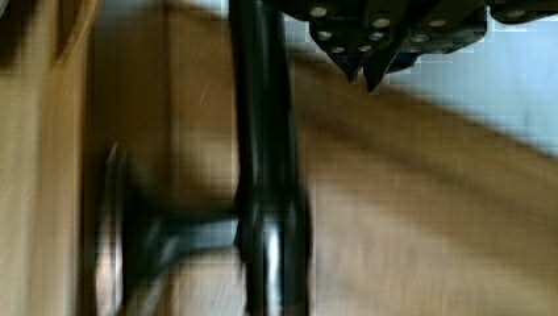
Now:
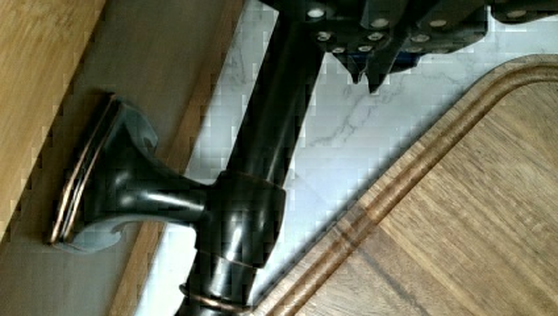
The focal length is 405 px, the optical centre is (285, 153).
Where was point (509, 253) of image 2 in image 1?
hidden
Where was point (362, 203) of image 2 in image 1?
out of view
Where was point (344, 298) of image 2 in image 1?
out of view
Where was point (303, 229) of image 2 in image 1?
out of view
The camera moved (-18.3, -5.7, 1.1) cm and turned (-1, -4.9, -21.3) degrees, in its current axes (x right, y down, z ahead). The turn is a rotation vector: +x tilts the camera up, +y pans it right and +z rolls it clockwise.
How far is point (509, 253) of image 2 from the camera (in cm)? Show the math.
In image 1: hidden, so can't triangulate
Estimated depth ≈ 20.3 cm
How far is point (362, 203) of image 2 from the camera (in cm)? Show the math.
In image 1: out of view, so can't triangulate
Estimated depth ≈ 20.7 cm
